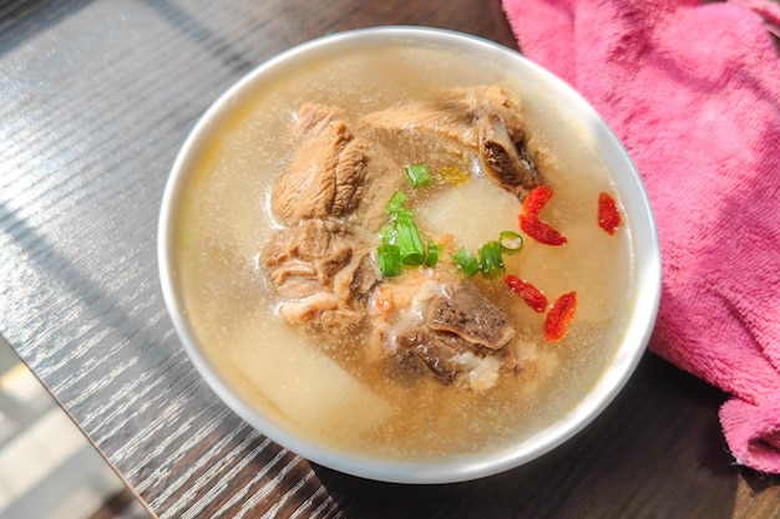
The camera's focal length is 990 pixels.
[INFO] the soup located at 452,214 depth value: 33.3 centimeters
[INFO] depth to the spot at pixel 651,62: 41.8 centimeters
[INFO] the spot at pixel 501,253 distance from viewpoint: 32.5 centimeters
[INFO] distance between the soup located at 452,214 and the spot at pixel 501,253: 2.2 centimeters
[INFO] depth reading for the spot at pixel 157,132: 38.7 centimeters
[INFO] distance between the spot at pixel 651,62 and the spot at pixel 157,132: 20.5 centimeters
